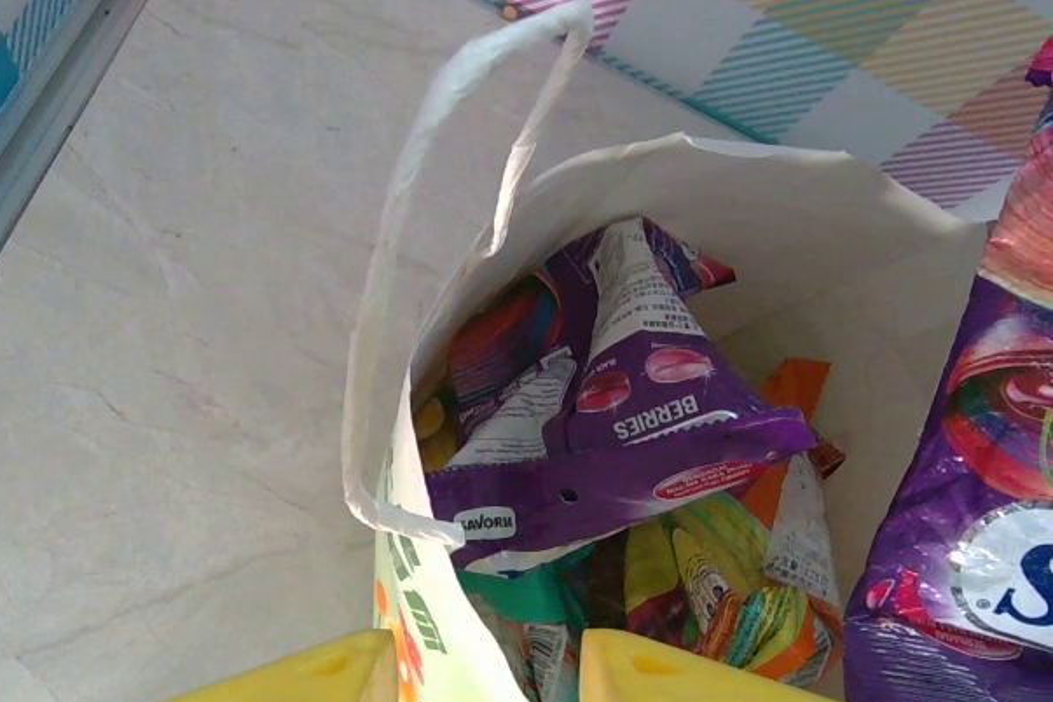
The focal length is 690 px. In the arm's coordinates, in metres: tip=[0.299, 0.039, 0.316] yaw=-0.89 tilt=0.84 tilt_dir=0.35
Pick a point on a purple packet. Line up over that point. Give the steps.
Purple packet: pixel (636, 414)
Spot straight below the gripper: (297, 649)
Offset right in the image ≈ 0.066 m
Offset up in the image ≈ 0.062 m
Image right, in the arm's axes = (cos(yaw), sin(yaw)) = (cos(-0.89), sin(-0.89)) = (0.629, -0.777)
Image up, in the arm's axes = (-sin(yaw), cos(yaw)) = (0.777, 0.629)
Move = offset right · image right + offset up · image up = 0.066 · (0.629, -0.777) + 0.062 · (0.777, 0.629) = (0.090, -0.012) m
Goal = tip + move = (0.299, 0.039) + (0.090, -0.012) = (0.389, 0.027) m
Length of the move = √(0.090² + (-0.012)²) = 0.091 m
Lined up before the move (within 0.02 m)? 0.091 ≥ 0.02, so no
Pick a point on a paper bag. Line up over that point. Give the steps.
Paper bag: pixel (757, 177)
Spot straight below the gripper: (297, 649)
Offset right in the image ≈ 0.101 m
Offset up in the image ≈ 0.134 m
Image right, in the arm's axes = (cos(yaw), sin(yaw)) = (cos(-0.89), sin(-0.89)) = (0.629, -0.777)
Image up, in the arm's axes = (-sin(yaw), cos(yaw)) = (0.777, 0.629)
Move = offset right · image right + offset up · image up = 0.101 · (0.629, -0.777) + 0.134 · (0.777, 0.629) = (0.168, 0.006) m
Goal = tip + move = (0.299, 0.039) + (0.168, 0.006) = (0.467, 0.045) m
Length of the move = √(0.168² + 0.006²) = 0.168 m
Lined up before the move (within 0.02 m)? 0.168 ≥ 0.02, so no
